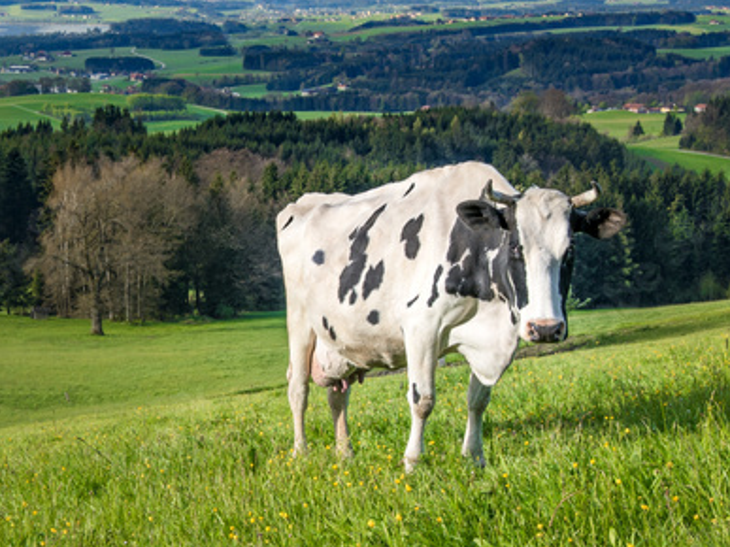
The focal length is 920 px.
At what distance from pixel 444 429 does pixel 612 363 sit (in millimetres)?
14651

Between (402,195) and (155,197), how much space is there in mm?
68949

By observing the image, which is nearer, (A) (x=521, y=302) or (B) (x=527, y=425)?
(A) (x=521, y=302)

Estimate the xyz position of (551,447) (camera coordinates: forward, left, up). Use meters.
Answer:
(8.41, -1.54, -1.50)

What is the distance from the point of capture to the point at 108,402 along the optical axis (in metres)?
46.4

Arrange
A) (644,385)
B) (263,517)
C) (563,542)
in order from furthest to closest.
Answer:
(644,385)
(263,517)
(563,542)

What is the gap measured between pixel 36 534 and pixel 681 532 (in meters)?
4.97

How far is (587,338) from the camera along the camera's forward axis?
46.0 m

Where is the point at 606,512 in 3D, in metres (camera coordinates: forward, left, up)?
(6.30, -1.48, -1.52)

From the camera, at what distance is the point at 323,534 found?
20.8 ft

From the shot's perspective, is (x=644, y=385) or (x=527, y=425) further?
(x=644, y=385)

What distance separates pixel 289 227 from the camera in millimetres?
11626

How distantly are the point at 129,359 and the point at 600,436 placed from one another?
53538mm

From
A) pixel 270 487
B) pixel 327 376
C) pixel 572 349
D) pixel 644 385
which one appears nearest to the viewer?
pixel 270 487

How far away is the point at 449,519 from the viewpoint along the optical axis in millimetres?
6343

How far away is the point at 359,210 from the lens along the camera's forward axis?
1097 centimetres

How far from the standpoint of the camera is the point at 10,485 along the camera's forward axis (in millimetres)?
10055

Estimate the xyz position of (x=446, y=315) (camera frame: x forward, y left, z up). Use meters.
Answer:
(9.52, -0.75, -0.43)

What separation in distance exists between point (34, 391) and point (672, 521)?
48928mm

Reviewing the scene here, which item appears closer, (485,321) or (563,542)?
(563,542)

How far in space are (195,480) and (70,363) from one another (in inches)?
2051

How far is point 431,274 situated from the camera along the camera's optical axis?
31.6 feet

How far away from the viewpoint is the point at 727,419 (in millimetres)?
9598
